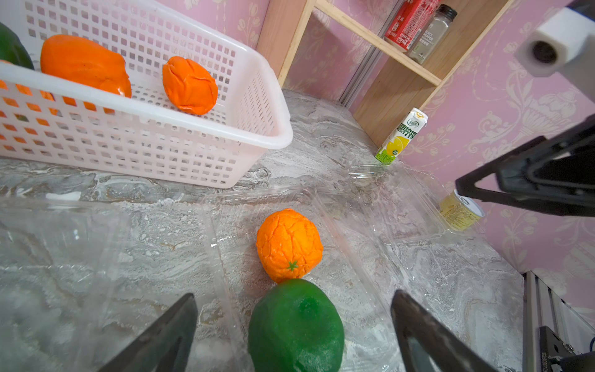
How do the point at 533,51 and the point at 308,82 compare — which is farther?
the point at 308,82

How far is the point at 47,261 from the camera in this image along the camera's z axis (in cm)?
15.1

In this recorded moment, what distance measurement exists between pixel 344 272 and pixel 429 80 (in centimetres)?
48.0

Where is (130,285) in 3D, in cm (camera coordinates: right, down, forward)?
(-12.9, 7.6, 16.3)

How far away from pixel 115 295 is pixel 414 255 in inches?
15.60

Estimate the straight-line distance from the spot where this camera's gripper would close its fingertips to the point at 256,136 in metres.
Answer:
0.13

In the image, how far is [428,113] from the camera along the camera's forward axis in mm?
664

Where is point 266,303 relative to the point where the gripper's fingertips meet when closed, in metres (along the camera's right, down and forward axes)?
(-0.022, 0.034, 0.060)

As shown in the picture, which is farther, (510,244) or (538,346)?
(510,244)

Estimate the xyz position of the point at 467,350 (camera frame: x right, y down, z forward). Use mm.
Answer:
(51, 47, 62)

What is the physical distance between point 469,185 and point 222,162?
0.24 metres

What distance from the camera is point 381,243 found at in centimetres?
33.9

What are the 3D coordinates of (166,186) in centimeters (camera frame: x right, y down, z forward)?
(-14.5, 0.4, 23.6)

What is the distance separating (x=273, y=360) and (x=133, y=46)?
41.8cm

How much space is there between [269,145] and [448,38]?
0.57m

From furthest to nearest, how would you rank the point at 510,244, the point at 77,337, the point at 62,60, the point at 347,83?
the point at 347,83
the point at 510,244
the point at 62,60
the point at 77,337

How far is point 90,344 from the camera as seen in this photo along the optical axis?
0.14 metres

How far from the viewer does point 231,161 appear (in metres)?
0.22

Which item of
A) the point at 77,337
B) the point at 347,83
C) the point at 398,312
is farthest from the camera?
the point at 347,83

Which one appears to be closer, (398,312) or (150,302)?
(398,312)

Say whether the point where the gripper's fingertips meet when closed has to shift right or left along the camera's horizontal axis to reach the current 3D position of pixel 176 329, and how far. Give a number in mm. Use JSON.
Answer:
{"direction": "left", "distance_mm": 45}

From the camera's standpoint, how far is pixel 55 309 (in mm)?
138

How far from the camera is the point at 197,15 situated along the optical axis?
0.42 m

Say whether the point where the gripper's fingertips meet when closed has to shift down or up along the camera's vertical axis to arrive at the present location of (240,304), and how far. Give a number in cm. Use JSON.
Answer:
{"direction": "down", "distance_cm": 5.3}

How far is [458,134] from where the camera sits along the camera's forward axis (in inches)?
24.11

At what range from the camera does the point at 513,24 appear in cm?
51.6

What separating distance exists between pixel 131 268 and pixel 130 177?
98mm
